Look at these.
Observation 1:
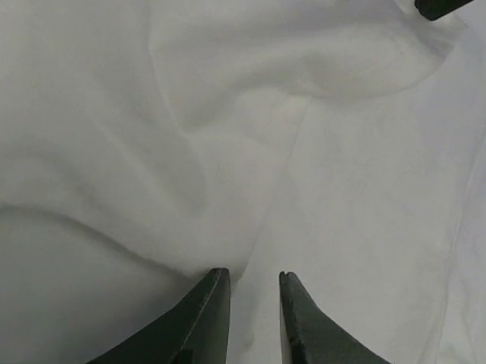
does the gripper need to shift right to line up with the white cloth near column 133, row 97 no
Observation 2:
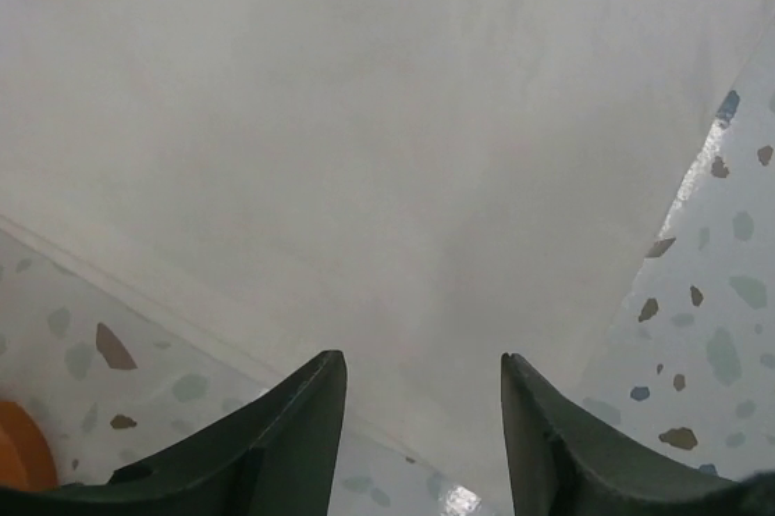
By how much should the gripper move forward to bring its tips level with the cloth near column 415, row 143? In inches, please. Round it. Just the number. 6
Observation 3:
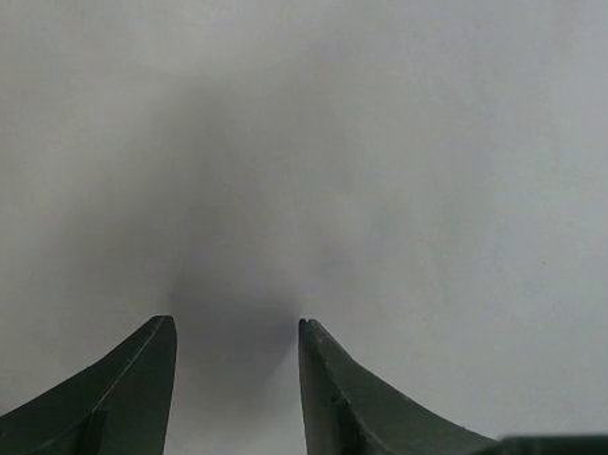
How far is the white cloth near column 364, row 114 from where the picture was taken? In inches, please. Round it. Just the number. 6
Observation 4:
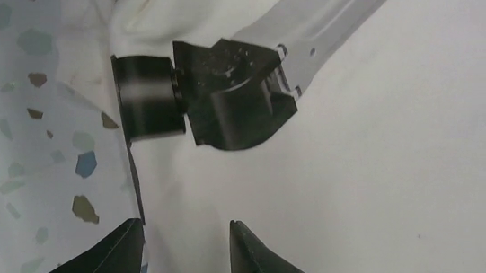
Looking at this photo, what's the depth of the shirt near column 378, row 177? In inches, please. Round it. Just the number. 7
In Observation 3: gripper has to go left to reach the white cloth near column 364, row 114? no
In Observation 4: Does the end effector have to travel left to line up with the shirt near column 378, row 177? no
